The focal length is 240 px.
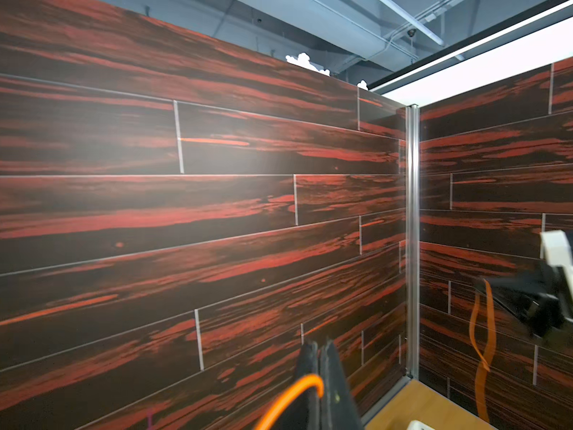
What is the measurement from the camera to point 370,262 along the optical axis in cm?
72.1

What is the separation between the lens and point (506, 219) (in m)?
0.59

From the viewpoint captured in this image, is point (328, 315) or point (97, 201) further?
point (328, 315)

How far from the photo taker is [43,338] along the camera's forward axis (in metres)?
0.36

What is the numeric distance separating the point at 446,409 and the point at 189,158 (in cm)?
98.9

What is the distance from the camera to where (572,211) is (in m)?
0.49

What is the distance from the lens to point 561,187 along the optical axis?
498mm

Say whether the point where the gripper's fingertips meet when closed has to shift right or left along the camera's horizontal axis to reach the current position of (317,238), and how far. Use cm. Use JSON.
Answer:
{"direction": "right", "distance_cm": 7.1}

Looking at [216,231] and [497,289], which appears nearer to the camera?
[497,289]

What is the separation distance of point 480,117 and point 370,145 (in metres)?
0.32

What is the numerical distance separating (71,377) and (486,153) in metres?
0.98

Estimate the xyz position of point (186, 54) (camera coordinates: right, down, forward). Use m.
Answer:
(-0.160, -0.247, 0.426)

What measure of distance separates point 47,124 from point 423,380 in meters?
1.20

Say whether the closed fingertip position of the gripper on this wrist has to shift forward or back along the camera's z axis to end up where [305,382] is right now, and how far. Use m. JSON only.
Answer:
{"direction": "back", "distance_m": 0.021}

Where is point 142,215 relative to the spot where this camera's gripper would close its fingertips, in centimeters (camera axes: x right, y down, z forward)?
(-23.3, -5.1, 31.7)

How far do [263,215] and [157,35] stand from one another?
0.32m

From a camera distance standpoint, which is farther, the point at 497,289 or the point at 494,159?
the point at 494,159

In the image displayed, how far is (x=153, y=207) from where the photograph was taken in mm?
416

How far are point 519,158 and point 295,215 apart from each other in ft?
1.99

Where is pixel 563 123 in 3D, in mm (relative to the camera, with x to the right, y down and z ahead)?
(650, -203, 488)

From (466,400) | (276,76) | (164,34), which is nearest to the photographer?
(164,34)

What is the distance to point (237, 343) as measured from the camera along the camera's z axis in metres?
0.50

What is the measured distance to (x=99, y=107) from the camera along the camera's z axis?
0.38 metres

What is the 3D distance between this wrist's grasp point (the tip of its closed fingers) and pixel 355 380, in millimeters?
775

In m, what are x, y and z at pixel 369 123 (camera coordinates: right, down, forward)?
(0.248, -0.249, 0.682)

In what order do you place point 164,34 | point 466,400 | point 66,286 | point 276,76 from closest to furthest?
1. point 66,286
2. point 164,34
3. point 276,76
4. point 466,400

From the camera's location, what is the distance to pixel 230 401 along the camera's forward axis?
1.639 feet
